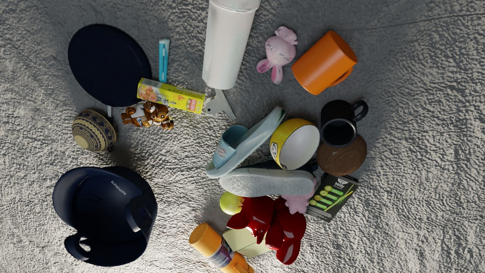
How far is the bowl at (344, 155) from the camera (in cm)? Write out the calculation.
Edge pixels: (316, 155), (366, 155)
Real span across the line of sight: about 11.3 cm
Span in pixels = 366 - 316 = 50 px
Focal length: about 350 px
Depth = focal length * real span / span in pixels = 350 * 11.3 / 50 = 79.1 cm
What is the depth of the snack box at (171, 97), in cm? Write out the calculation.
Edge pixels: (137, 87), (203, 104)
Real span across the line of sight: about 15.3 cm
Span in pixels = sqrt((203 - 137)^2 + (104 - 87)^2) = 68 px
Depth = focal length * real span / span in pixels = 350 * 15.3 / 68 = 78.8 cm
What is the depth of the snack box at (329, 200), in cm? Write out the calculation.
Edge pixels: (347, 175), (325, 221)
Real span across the line of sight: about 12.9 cm
Span in pixels = sqrt((347 - 325)^2 + (221 - 175)^2) = 51 px
Depth = focal length * real span / span in pixels = 350 * 12.9 / 51 = 88.5 cm
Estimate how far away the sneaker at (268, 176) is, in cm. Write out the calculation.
Edge pixels: (218, 181), (314, 176)
Real span across the line of sight: about 22.9 cm
Span in pixels = sqrt((314 - 218)^2 + (181 - 176)^2) = 96 px
Depth = focal length * real span / span in pixels = 350 * 22.9 / 96 = 83.5 cm
